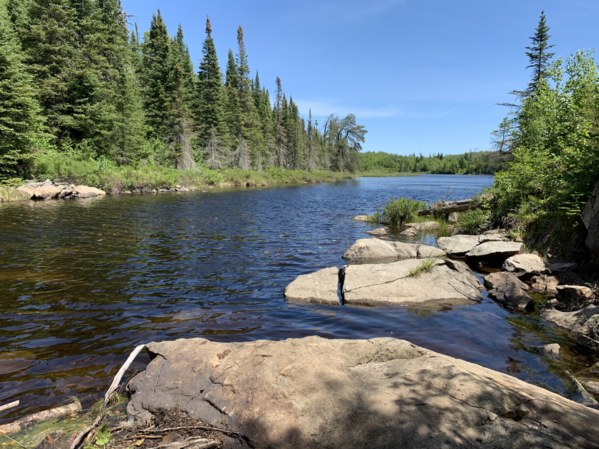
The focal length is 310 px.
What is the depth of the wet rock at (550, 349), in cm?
491.4
